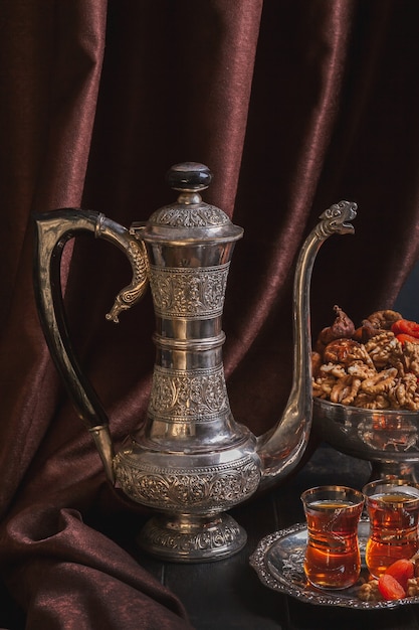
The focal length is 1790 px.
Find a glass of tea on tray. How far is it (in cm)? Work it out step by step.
Pixel: (333, 535)
Edges: (333, 486), (333, 588)
Span in pixels = 588 - 486 = 102 px
True span ≈ 8.6 cm
Depth = focal length × true span / span in pixels = 1790 × 8.6 / 102 = 150.9 cm
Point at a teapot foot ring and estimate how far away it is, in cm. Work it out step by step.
Pixel: (192, 537)
Edges: (137, 538), (246, 537)
Span in pixels = √((246 - 137)² + (538 - 537)²) = 109 px
True span ≈ 9.8 cm
Depth = focal length × true span / span in pixels = 1790 × 9.8 / 109 = 160.9 cm
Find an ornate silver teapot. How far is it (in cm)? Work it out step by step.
Pixel: (185, 368)
Edges: (170, 169), (212, 559)
Span in pixels = √((212 - 170)² + (559 - 169)²) = 392 px
True span ≈ 34.4 cm
Depth = focal length × true span / span in pixels = 1790 × 34.4 / 392 = 157.1 cm
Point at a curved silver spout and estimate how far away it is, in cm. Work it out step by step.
Pixel: (300, 397)
Edges: (270, 485), (333, 205)
Span in pixels = √((333 - 270)² + (485 - 205)²) = 287 px
True span ≈ 26.0 cm
Depth = focal length × true span / span in pixels = 1790 × 26.0 / 287 = 162.2 cm
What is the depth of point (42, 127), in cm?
173.6
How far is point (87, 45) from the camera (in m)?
1.650
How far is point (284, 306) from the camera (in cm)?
187.0
